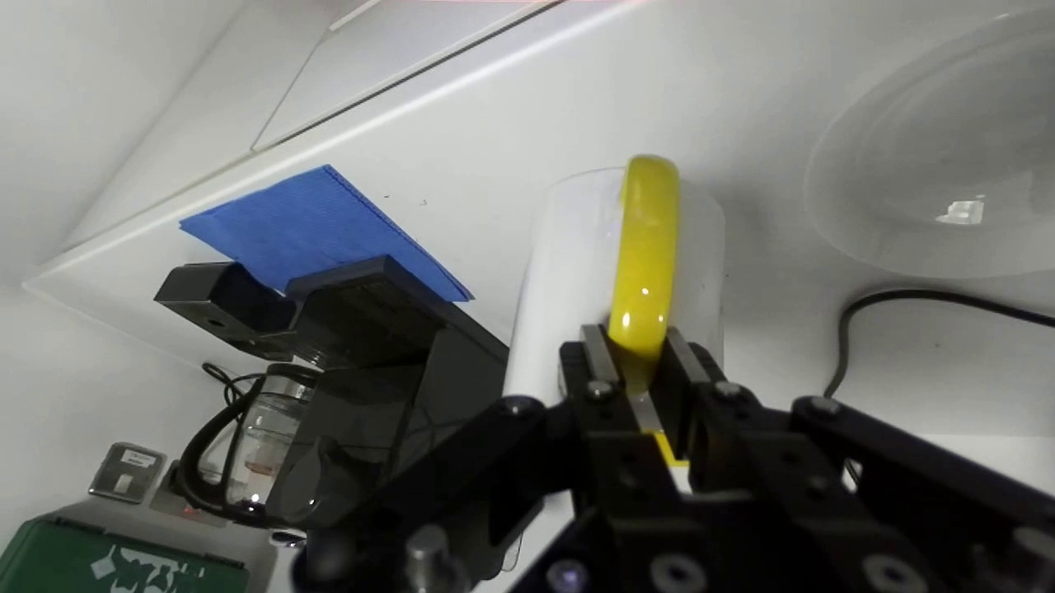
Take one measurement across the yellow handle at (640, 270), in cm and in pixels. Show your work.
Physical size ≈ 1.6 cm
Endpoints: (617, 268), (674, 273)
Size in pixels = sqrt((674 - 617)^2 + (273 - 268)^2) = 57 px
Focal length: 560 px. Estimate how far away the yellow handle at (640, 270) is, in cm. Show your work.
Depth = focal length * physical size / size in pixels = 560 * 1.6 / 57 = 15.7 cm
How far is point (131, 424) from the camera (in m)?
0.970
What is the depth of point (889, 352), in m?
0.479
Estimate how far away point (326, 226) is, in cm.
51.0
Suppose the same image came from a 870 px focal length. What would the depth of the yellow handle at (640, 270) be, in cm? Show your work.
Depth = focal length * physical size / size in pixels = 870 * 1.6 / 57 = 24.4 cm
